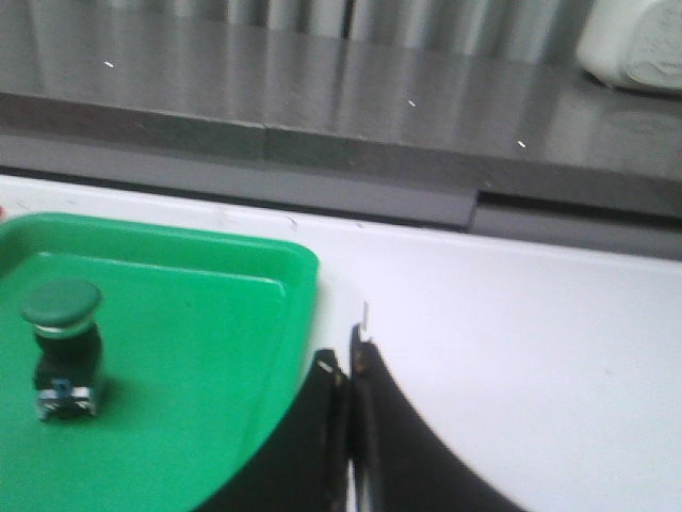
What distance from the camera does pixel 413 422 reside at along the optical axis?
81 mm

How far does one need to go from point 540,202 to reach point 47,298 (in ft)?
1.515

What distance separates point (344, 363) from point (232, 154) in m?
0.459

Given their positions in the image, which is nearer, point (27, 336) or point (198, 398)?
point (198, 398)

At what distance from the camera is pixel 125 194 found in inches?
21.76

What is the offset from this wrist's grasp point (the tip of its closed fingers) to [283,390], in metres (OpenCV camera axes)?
(-0.034, 0.053, 0.187)

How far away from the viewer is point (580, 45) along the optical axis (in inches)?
39.66

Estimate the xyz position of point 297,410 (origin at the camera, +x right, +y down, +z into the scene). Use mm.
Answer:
(-7, 27, 86)

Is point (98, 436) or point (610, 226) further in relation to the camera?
point (610, 226)

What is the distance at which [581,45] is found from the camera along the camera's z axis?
0.999 meters

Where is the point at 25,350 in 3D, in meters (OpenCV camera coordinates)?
(-0.200, 0.068, 0.338)

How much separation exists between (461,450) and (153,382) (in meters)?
0.193

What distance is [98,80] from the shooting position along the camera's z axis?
0.583m

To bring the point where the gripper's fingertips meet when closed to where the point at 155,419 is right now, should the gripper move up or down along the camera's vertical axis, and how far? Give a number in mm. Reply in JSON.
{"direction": "down", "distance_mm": 70}

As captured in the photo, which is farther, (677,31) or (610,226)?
(677,31)

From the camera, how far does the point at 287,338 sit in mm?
344

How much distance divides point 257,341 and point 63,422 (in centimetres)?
12.9

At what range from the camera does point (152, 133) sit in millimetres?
528

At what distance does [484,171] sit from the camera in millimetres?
524

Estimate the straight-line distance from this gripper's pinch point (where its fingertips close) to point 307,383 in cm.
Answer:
2.4

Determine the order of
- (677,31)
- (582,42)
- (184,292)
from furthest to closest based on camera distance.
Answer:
(582,42) → (677,31) → (184,292)

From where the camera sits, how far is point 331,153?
1.728 ft

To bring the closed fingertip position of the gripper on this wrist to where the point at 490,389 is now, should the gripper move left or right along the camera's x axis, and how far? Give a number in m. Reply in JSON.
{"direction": "right", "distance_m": 0.102}

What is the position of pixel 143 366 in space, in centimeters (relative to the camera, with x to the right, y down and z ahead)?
(-12.6, 7.9, 34.2)

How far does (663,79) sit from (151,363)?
905 mm

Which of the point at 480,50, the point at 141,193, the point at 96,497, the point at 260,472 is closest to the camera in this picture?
the point at 260,472
